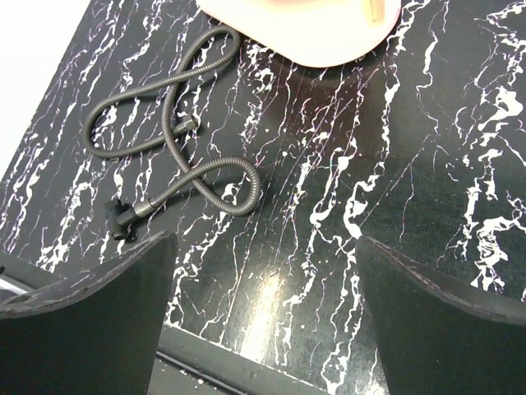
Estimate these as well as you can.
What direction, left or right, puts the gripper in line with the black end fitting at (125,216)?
left
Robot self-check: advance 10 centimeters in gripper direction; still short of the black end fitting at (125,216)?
yep
